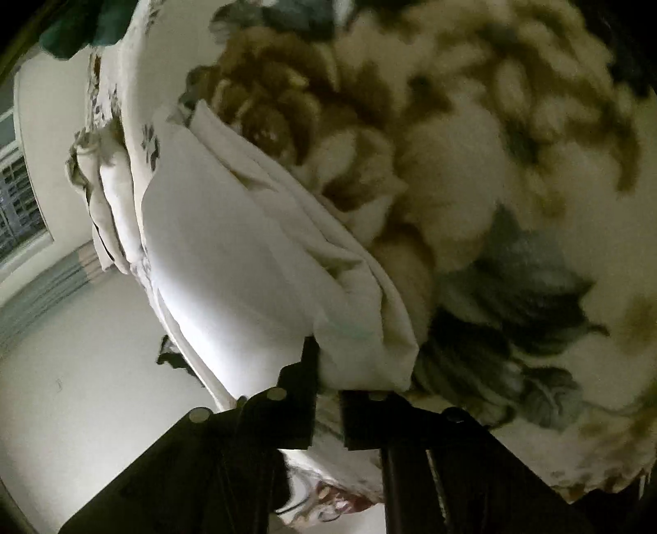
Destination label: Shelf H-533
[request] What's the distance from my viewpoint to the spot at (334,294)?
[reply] around 113 millimetres
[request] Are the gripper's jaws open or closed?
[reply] The gripper is slightly open, with a narrow gap between its jaws.
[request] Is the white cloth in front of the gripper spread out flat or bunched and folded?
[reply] Bunched and folded
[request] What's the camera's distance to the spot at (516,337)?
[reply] around 83 millimetres
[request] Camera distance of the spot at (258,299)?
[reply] around 134 millimetres
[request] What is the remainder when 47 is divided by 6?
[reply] 5
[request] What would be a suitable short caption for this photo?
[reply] Robot gripper at a bed
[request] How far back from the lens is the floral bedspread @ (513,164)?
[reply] around 59 millimetres
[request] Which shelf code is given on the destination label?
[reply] H-533
